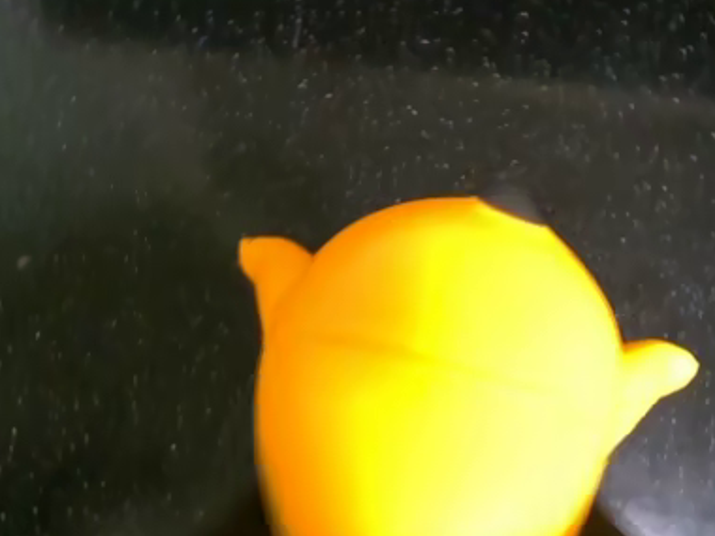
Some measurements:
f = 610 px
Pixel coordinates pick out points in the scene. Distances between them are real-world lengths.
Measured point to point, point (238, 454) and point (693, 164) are 7 inches apart.
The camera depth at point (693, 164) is 8 inches.
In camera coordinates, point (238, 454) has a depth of 7 inches.
